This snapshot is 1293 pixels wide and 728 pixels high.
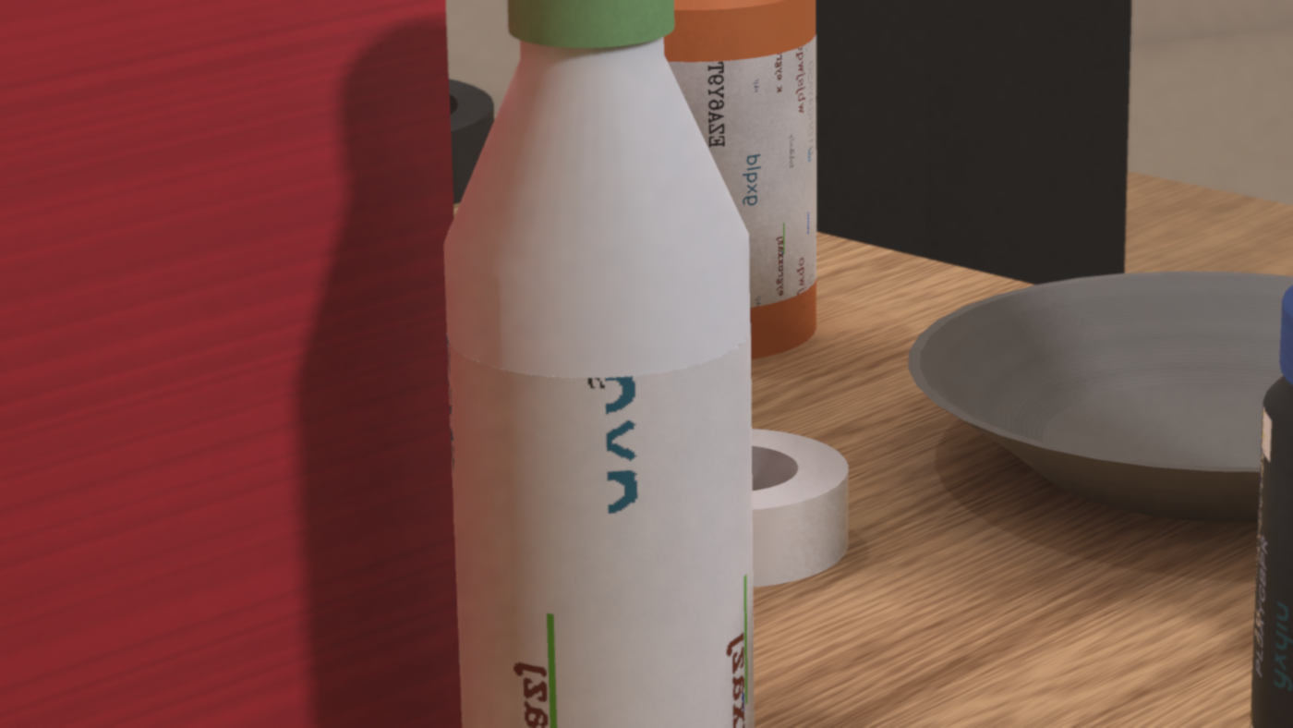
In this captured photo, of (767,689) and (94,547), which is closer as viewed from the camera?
(94,547)

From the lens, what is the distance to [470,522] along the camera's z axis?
638 millimetres

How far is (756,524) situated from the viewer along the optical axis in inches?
30.95

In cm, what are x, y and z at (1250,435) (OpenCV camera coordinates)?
(15.2, 1.8, 86.9)

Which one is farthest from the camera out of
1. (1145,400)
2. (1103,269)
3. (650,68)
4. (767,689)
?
(1103,269)

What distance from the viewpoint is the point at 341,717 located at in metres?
0.679

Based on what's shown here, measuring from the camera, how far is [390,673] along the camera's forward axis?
2.247 ft

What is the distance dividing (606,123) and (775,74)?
31.8cm

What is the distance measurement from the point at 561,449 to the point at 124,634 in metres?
0.090

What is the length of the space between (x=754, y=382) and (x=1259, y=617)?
0.348 m

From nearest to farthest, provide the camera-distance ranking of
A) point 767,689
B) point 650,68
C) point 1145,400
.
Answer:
point 650,68, point 767,689, point 1145,400

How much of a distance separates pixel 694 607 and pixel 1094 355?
0.301 meters

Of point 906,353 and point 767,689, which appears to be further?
point 906,353

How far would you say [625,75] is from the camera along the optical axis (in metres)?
0.613

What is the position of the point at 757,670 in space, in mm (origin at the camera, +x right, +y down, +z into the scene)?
(24, 66, 746)

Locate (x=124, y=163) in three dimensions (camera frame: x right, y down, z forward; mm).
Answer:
(-93, -36, 614)

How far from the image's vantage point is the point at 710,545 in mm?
633

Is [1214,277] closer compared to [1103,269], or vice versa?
[1214,277]

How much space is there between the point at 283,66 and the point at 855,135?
4.804 feet

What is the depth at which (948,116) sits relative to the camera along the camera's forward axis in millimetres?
2056

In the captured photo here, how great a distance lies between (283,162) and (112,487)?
0.068 metres

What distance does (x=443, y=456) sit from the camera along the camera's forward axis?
68.1 cm

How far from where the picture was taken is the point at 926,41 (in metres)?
2.025
